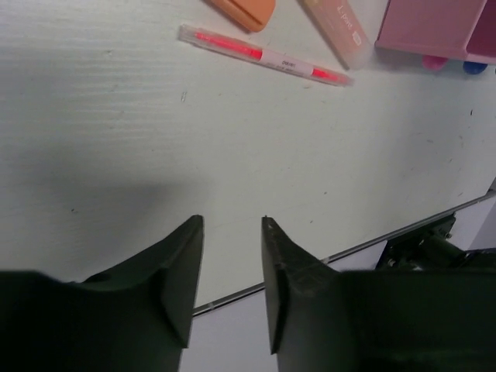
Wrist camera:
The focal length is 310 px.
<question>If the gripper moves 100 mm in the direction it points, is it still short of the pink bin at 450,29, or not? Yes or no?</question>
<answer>yes</answer>
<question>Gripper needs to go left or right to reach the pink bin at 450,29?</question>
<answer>Relative to the gripper, the pink bin at 450,29 is on the right.</answer>
